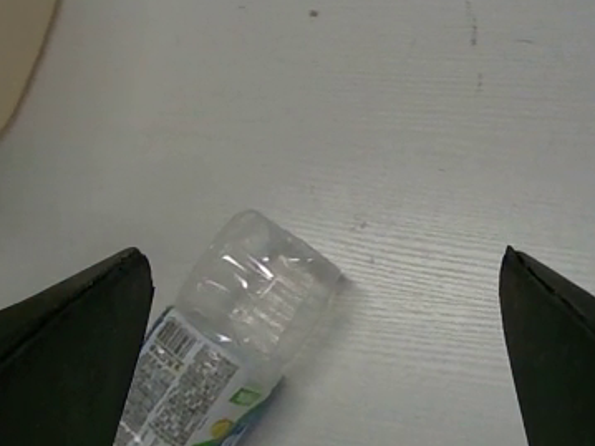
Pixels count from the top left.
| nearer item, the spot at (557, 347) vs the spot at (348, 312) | the spot at (557, 347) |
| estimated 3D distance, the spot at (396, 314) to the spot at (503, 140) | 0.121m |
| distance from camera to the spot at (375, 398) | 0.359m |
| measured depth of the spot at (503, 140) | 0.377m |
